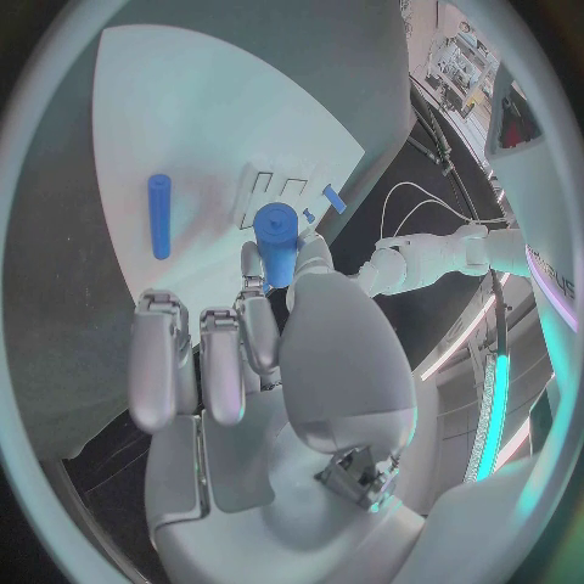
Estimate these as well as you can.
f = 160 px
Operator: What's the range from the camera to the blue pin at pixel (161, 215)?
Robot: 0.079 meters
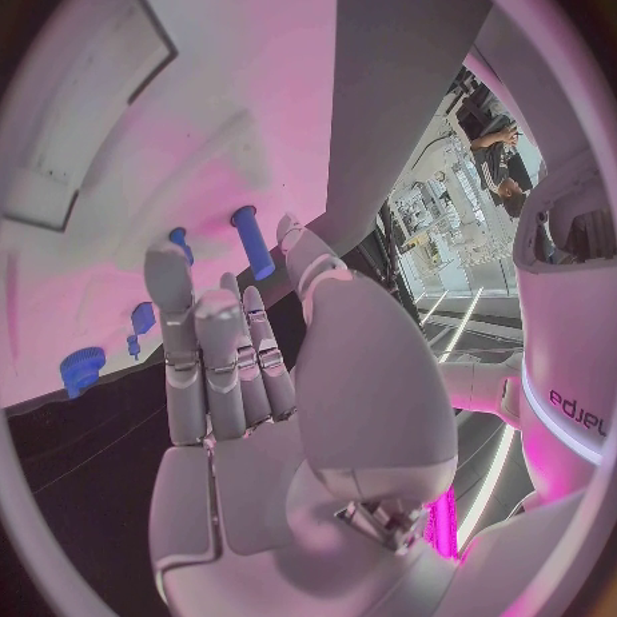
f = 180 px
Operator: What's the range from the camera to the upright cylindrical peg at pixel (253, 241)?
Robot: 0.119 meters
